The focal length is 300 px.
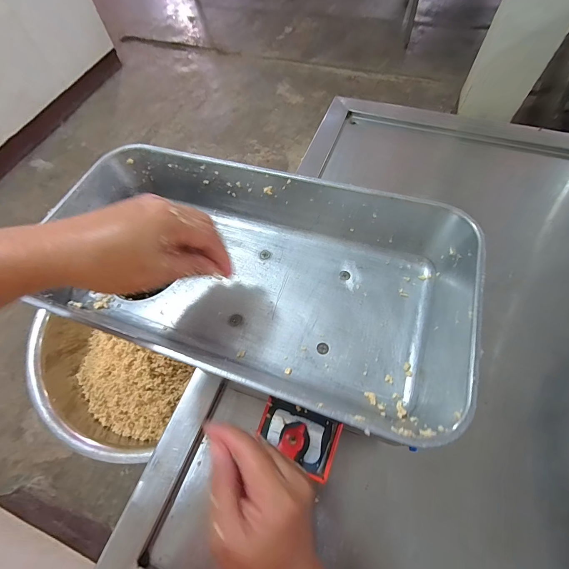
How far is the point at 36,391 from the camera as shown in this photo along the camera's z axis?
67.8 cm

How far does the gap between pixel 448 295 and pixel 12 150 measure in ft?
9.43

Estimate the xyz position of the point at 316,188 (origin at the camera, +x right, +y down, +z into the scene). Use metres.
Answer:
(0.031, -0.095, 0.300)

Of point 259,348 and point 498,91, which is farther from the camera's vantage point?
point 498,91

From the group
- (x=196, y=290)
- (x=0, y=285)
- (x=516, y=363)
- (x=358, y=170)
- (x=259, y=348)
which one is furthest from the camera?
(x=358, y=170)

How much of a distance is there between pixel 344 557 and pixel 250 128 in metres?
2.39

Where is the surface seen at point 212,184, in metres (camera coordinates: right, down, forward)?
(-0.081, -0.113, 0.342)

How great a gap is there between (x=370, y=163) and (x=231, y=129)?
178.9cm

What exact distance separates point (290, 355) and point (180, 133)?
246.5cm

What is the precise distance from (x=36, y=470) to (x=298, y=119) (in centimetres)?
252.3

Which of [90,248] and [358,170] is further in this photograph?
[358,170]

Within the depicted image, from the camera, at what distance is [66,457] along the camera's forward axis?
123.5 centimetres

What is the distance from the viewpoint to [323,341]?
0.934ft

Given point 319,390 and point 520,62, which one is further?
point 520,62

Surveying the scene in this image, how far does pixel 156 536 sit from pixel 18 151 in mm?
2714

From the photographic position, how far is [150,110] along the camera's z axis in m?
2.20

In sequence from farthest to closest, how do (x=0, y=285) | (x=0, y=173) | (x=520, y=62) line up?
(x=0, y=173)
(x=520, y=62)
(x=0, y=285)

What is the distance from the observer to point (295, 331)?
0.958 ft

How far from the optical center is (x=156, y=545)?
405 mm

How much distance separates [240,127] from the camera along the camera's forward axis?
2234 mm

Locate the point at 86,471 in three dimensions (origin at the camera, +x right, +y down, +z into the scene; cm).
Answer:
(-78.4, 74.1, 120.2)

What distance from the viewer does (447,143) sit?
2.593 feet

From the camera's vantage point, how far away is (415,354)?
0.27 m
